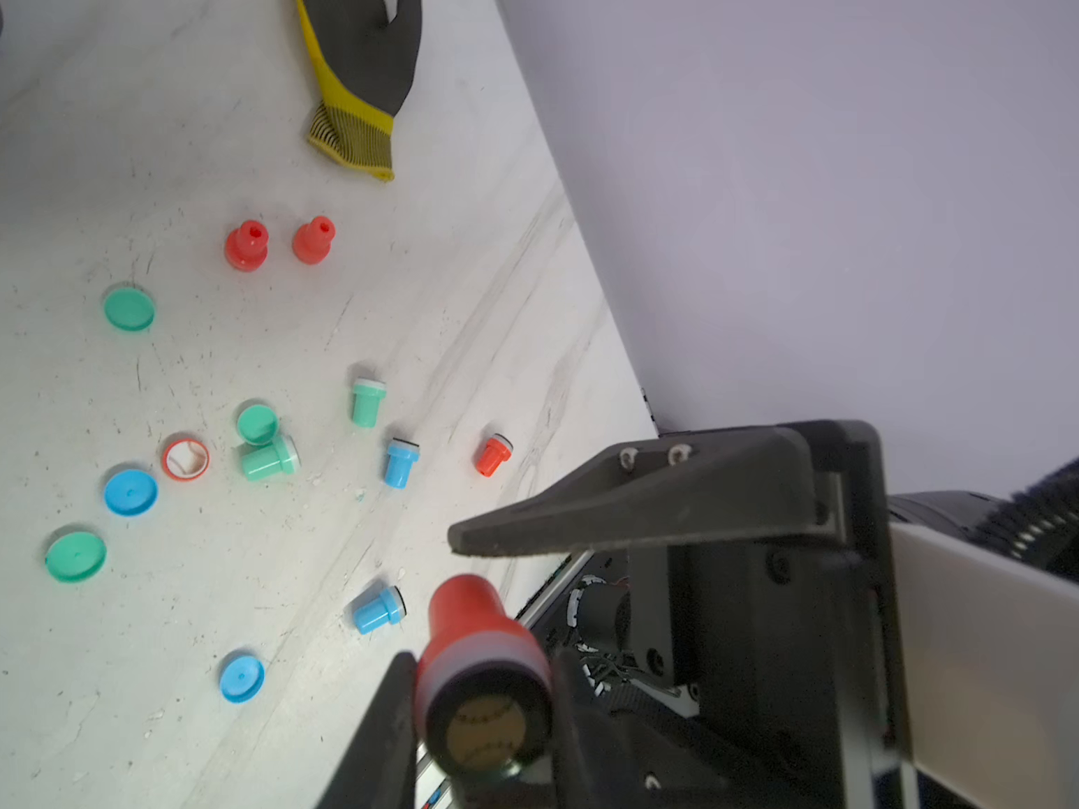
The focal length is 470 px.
Compare the depth of the red stamp and the red cap. Which is farther?
A) the red cap
B) the red stamp
A
